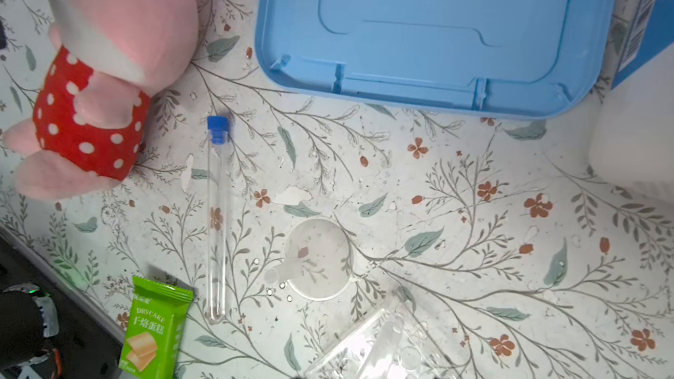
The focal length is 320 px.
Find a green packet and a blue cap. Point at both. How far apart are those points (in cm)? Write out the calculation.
Green packet: at (159, 301), depth: about 27.0 cm
Blue cap: at (217, 121), depth: about 26.2 cm
Gap across the image: about 14.8 cm
Depth gap = 27.0 - 26.2 = 0.8 cm
Distance = sqrt(gap across the image^2 + depth gap^2) = sqrt(14.8^2 + 0.8^2) = 14.8 cm
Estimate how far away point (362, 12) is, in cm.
24.6
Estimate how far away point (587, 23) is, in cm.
21.3
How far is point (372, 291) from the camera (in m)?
0.250
